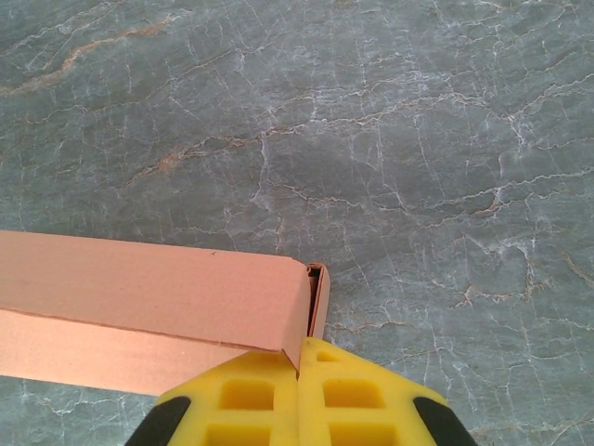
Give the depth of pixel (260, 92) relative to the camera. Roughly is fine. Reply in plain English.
Close to 23 cm.
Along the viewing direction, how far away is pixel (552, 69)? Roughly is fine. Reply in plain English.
The depth is 21 cm.
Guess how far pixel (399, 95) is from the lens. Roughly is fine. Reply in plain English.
22 cm.
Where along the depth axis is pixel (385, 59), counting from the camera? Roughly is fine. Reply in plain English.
Estimated at 22 cm.
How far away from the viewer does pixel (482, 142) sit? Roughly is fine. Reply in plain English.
Around 21 cm.
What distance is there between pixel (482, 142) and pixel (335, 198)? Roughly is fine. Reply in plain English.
9 cm
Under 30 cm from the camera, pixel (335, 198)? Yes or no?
Yes.
